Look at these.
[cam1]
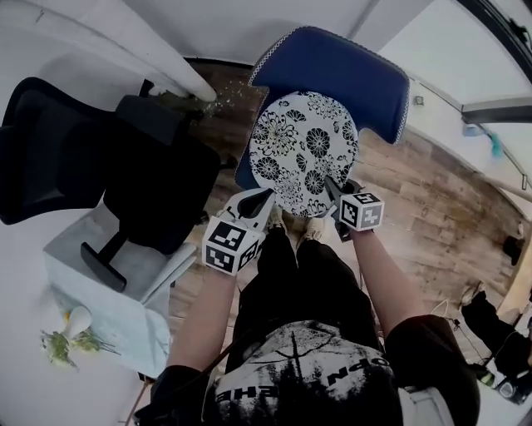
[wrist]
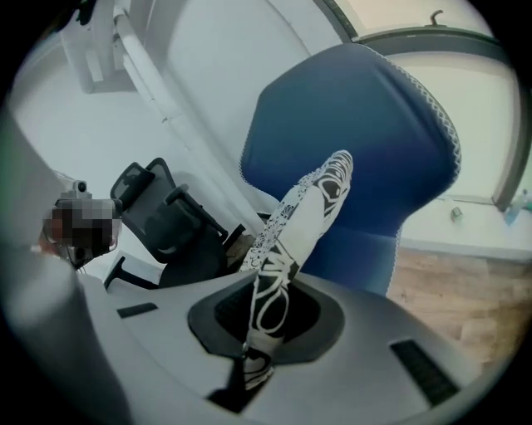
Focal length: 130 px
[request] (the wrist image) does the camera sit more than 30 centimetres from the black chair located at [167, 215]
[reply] Yes.
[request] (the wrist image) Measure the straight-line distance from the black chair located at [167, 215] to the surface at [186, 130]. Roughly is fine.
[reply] Approx. 54 centimetres.
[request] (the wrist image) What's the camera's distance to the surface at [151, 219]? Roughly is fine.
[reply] Approx. 64 centimetres.
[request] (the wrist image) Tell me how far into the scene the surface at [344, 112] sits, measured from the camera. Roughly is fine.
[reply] Approx. 15 centimetres.
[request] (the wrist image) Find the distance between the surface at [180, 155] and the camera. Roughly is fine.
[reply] Approx. 88 centimetres.
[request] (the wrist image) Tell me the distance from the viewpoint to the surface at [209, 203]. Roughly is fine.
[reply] Approx. 113 centimetres.
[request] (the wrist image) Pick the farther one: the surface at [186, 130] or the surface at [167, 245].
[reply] The surface at [167, 245].
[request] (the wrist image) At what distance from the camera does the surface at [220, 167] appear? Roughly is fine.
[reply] Approx. 62 centimetres.
